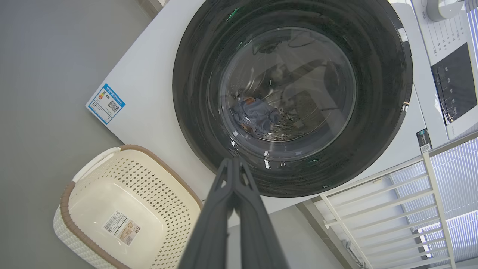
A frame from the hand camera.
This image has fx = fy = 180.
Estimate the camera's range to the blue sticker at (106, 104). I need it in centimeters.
45.8 centimeters.
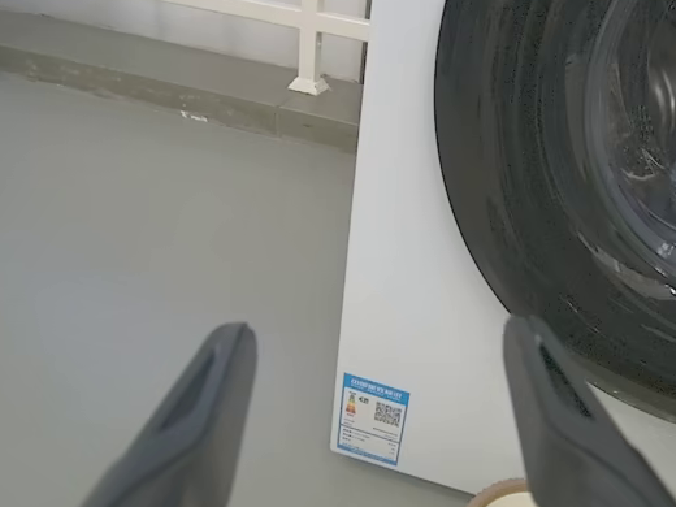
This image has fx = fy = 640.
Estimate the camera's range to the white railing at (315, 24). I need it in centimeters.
116.5 centimeters.
